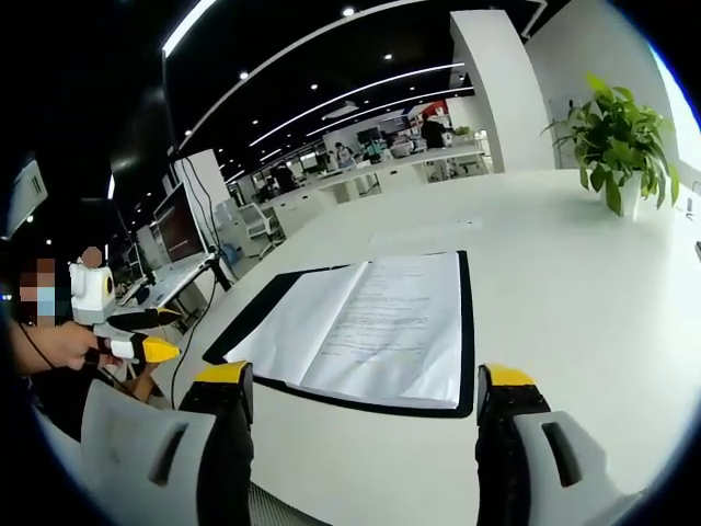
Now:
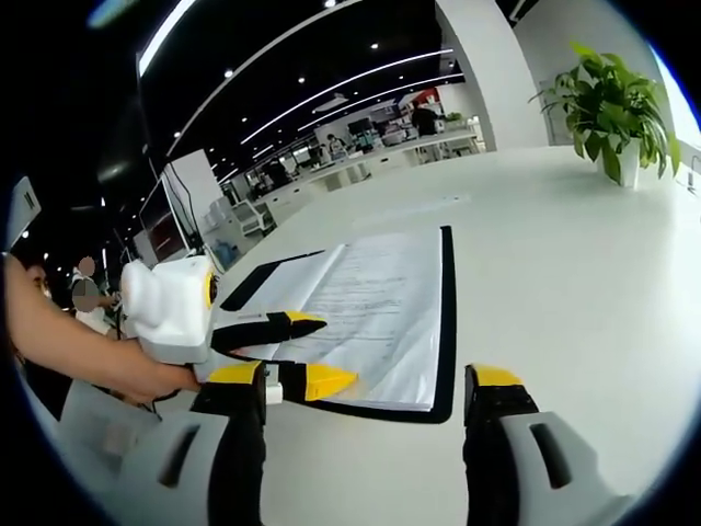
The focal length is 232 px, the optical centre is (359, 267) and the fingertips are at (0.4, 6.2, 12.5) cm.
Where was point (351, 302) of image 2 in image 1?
[380, 317]
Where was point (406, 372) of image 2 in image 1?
[437, 376]
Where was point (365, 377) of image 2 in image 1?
[399, 381]
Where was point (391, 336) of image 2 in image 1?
[419, 347]
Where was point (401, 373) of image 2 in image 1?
[432, 377]
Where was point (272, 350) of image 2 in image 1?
[310, 356]
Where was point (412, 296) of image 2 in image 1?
[436, 314]
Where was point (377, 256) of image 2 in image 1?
[401, 276]
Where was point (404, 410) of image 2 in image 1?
[434, 406]
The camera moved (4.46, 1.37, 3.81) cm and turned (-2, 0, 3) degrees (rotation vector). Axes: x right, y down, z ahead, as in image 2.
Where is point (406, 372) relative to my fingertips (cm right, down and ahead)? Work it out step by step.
Same point in image 1: (437, 376)
Lens distortion: too large to triangulate
Depth ≈ 17.0 cm
Right of the camera ≈ 3.8 cm
Down from the camera ≈ 8.4 cm
Offset = (right, down, depth) − fingertips = (3.8, 8.4, 17.0) − (0.4, 6.2, 12.5) = (3.4, 2.2, 4.5) cm
Between the fingers? no
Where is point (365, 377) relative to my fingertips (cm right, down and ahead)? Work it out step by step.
Same point in image 1: (399, 381)
Lens distortion: too large to triangulate
Depth ≈ 18.1 cm
Right of the camera ≈ 0.5 cm
Down from the camera ≈ 9.3 cm
Offset = (right, down, depth) − fingertips = (0.5, 9.3, 18.1) − (0.4, 6.2, 12.5) = (0.1, 3.1, 5.6) cm
Between the fingers? no
